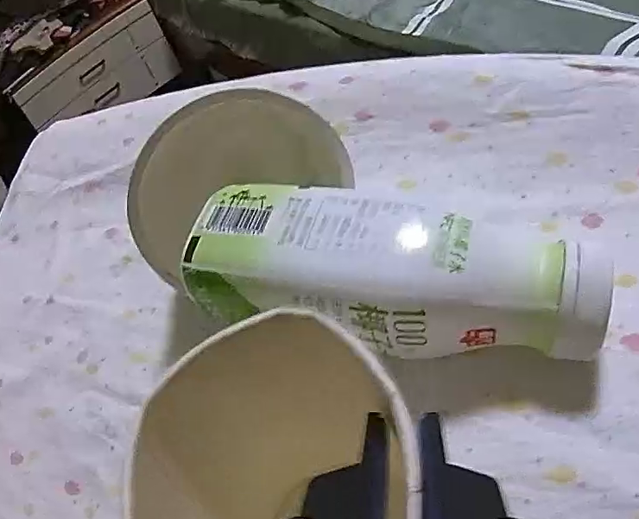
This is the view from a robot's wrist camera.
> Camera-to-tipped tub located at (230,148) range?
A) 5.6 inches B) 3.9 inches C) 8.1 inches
C
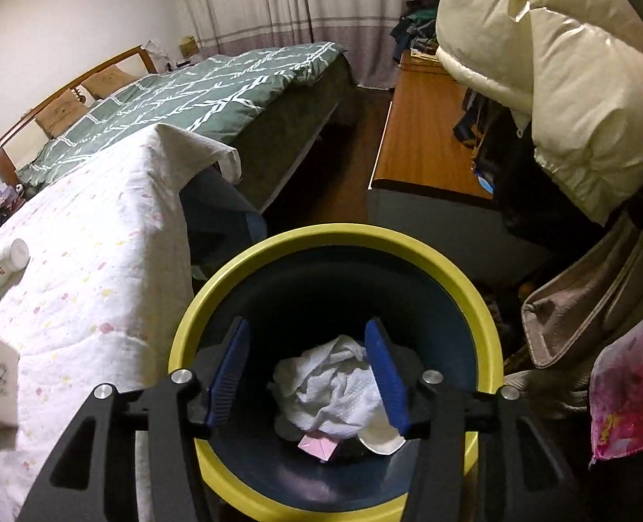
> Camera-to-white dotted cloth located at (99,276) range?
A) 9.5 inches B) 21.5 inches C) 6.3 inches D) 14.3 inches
C
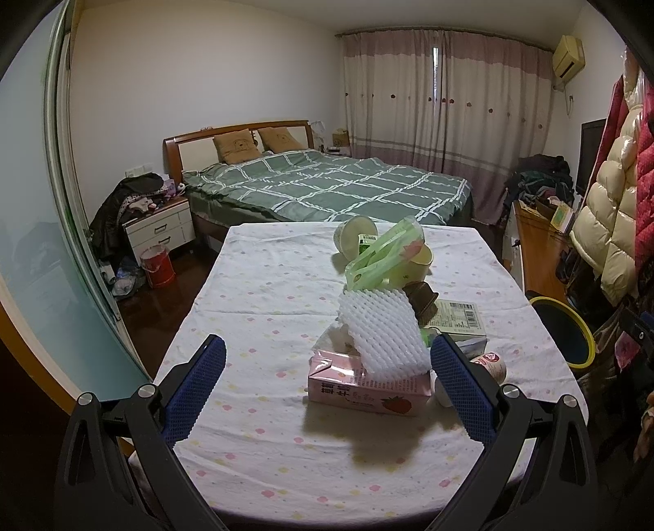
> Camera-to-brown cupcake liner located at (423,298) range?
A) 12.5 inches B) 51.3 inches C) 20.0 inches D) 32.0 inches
A
